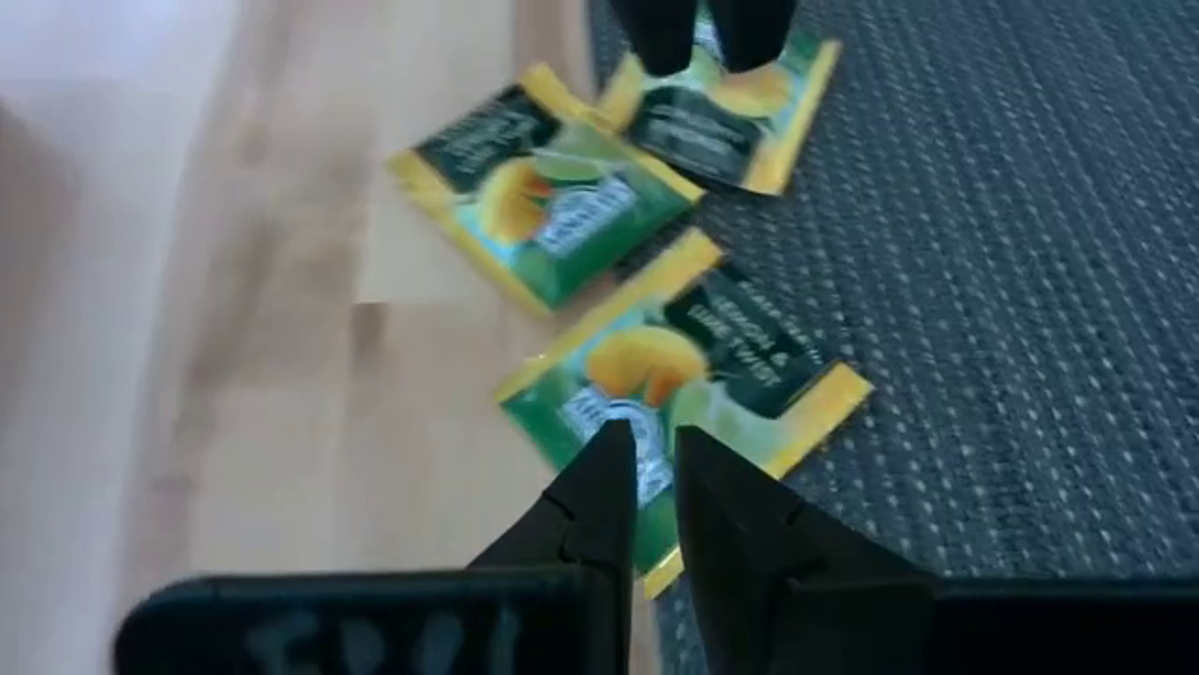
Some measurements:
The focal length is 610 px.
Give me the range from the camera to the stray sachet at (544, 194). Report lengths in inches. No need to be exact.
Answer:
7 inches
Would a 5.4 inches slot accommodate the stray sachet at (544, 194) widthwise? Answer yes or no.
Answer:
Yes
